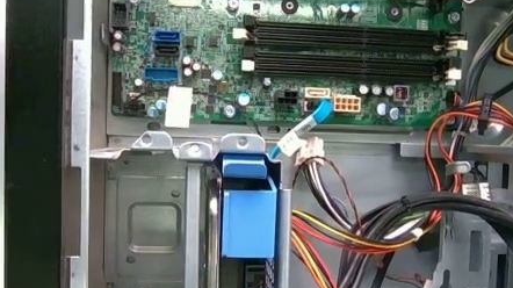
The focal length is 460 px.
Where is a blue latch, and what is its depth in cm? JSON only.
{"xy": [251, 193], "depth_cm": 17.8}
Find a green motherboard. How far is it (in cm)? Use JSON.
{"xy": [248, 1], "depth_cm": 31.4}
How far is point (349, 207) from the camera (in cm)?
33.7
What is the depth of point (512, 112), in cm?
34.3
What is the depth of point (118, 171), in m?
0.326
